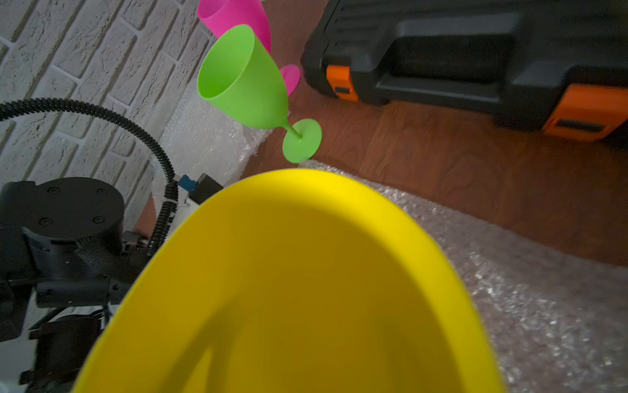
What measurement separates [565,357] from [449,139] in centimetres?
19.0

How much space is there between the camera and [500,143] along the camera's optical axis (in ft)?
0.715

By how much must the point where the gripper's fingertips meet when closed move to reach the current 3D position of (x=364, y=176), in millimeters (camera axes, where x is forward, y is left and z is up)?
(187, -76, 71)

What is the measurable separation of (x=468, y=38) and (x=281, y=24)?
0.391 m

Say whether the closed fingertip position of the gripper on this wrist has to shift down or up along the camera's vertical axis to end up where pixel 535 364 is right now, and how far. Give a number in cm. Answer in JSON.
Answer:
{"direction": "down", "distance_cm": 7.2}

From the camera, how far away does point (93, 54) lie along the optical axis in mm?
477

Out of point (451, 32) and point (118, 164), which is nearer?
point (451, 32)

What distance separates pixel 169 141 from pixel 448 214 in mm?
623

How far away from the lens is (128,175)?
573mm

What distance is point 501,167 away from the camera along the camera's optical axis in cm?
21.3

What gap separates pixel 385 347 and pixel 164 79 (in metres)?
0.730

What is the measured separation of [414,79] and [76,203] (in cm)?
34.8

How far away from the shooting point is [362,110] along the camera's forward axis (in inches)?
12.18

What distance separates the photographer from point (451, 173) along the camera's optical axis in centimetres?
23.3

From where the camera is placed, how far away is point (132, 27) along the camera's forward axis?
0.513 m

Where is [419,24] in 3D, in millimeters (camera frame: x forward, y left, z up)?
(219, -114, 157)

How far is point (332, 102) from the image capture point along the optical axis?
0.340m

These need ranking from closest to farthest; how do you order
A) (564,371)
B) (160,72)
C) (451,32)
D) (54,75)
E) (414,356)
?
(414,356) < (564,371) < (451,32) < (54,75) < (160,72)

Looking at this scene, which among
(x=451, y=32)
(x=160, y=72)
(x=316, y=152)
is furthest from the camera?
(x=160, y=72)

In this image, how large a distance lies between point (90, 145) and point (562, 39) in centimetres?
75.7

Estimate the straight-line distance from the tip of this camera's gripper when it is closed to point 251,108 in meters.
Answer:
0.202

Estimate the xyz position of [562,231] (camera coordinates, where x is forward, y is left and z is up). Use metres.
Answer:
(0.182, -0.213, -0.029)

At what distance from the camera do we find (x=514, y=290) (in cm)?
18.6

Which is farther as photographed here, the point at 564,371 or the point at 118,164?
the point at 118,164

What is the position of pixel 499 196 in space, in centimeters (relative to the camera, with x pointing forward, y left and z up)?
(20.8, -18.4, -0.2)

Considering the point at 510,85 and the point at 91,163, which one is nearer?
the point at 510,85

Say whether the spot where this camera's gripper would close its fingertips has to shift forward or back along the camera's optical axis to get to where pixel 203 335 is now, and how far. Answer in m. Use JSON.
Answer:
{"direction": "back", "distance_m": 0.019}
